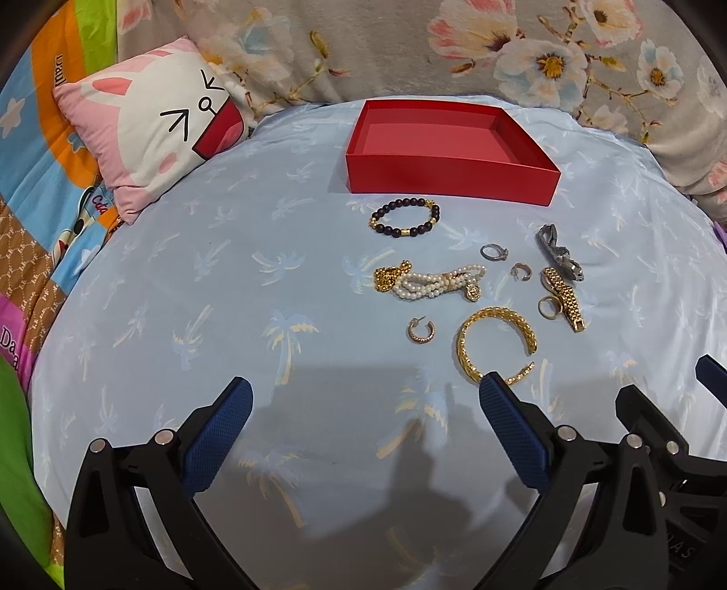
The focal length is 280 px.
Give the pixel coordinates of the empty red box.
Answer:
(450, 145)

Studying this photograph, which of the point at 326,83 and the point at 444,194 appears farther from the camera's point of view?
the point at 326,83

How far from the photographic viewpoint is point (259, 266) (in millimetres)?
239

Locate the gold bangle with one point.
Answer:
(495, 347)

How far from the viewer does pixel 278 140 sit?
0.421 m

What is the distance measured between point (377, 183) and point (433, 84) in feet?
1.278

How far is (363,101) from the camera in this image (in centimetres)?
48.9

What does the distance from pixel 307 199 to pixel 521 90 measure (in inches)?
21.06

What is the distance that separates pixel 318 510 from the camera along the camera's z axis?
11.9cm

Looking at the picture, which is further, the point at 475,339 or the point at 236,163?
the point at 236,163

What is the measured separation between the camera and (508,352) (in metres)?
0.170

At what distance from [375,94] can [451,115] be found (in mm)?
198

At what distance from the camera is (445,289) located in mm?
201

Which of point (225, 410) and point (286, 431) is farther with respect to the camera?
point (286, 431)

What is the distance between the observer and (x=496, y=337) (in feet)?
0.581

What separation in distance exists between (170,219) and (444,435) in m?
0.412

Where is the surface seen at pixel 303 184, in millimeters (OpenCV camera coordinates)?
(-75, -138, 325)

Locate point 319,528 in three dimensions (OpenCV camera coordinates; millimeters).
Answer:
(-24, 129, 112)

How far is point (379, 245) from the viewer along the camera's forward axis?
9.56 inches
